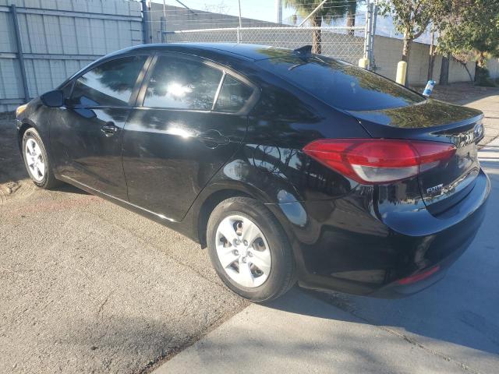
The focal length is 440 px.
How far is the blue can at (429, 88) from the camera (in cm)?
544.9
